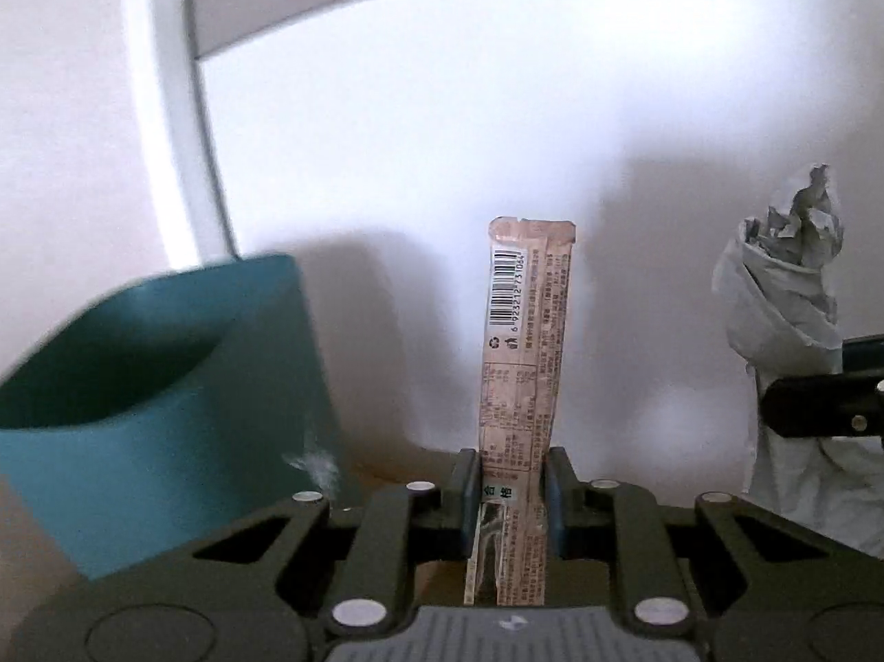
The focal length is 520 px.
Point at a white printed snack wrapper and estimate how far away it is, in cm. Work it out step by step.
Location: (530, 253)
Edge pixels: (480, 410), (553, 415)
Apparent size = √((553 - 480)² + (415 - 410)²) = 73 px
Actual size ≈ 1.9 cm
Depth = focal length · actual size / apparent size = 520 · 1.9 / 73 = 13.5 cm
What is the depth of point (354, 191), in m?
0.590
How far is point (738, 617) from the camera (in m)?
0.054
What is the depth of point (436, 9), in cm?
45.8
